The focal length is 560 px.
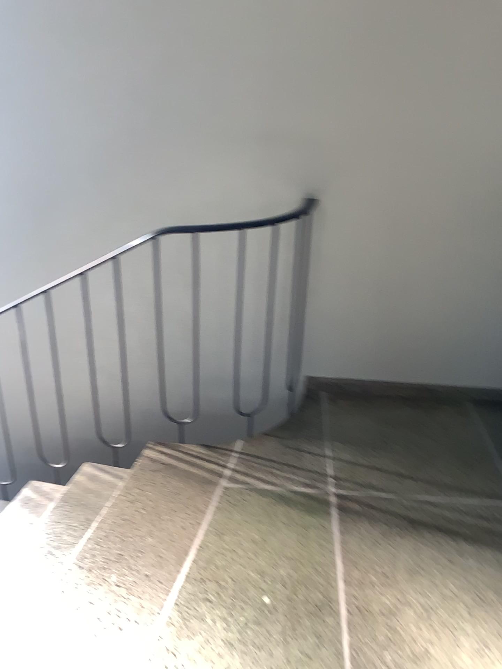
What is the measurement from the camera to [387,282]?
244 centimetres

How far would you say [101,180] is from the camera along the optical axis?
2.34m

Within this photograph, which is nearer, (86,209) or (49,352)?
(86,209)

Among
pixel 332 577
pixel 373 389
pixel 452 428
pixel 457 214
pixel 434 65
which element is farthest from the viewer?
pixel 373 389

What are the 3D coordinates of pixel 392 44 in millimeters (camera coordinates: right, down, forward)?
(511, -1052, 2033)

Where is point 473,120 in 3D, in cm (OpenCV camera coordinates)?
(84, -81, 212)

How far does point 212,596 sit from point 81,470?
100cm

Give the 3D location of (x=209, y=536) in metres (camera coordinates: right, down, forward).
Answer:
(-0.14, 0.68, 1.86)

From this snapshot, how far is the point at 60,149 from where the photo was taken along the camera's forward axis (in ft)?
7.54

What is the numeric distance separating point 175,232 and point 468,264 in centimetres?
123

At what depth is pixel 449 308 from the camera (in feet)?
8.06

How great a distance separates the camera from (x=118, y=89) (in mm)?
2174

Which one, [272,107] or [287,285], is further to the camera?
[287,285]

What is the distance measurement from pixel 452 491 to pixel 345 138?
141 centimetres

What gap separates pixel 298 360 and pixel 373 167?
93 cm

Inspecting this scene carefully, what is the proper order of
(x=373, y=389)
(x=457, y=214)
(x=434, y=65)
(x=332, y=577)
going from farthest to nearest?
(x=373, y=389), (x=457, y=214), (x=434, y=65), (x=332, y=577)

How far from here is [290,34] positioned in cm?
205

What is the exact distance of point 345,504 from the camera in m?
2.01

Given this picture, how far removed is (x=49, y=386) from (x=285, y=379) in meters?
1.20

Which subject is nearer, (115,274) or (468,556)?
(468,556)

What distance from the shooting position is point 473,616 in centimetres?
161

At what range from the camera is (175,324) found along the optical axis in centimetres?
261

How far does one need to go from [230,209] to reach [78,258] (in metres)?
0.73
